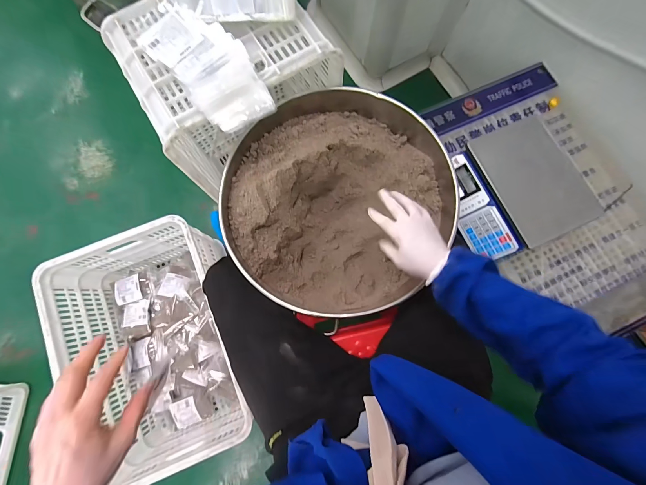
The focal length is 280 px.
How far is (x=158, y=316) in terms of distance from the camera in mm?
962

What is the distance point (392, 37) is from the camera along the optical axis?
109.8 centimetres

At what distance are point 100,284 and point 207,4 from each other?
894 mm

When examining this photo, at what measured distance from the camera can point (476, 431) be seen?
0.738 ft

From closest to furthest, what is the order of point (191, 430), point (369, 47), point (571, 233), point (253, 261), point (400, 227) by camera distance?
point (400, 227) < point (253, 261) < point (571, 233) < point (191, 430) < point (369, 47)

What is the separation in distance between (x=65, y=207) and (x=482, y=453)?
157.9cm

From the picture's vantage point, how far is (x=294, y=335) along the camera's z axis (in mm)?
568

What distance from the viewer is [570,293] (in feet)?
2.51

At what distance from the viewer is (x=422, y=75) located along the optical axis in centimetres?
132.5

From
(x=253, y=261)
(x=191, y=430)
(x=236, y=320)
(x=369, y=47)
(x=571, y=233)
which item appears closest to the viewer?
(x=236, y=320)

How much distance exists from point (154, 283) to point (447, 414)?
1.00m

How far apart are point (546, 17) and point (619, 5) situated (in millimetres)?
200

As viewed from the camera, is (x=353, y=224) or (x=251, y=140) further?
(x=353, y=224)

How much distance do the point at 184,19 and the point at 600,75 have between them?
113.2 centimetres

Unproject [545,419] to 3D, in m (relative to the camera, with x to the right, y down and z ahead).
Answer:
(0.275, 0.218, 0.351)

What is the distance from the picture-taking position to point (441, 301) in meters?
0.44

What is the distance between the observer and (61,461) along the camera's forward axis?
0.896 feet

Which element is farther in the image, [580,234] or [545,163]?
[580,234]

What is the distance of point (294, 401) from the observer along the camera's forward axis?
0.49m

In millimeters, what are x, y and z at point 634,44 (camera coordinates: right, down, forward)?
(818, -521, 747)

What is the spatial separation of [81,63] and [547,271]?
2350 mm

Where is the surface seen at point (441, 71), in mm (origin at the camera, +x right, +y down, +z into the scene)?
(557, -801, 1330)

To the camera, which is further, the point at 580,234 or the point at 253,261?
the point at 580,234
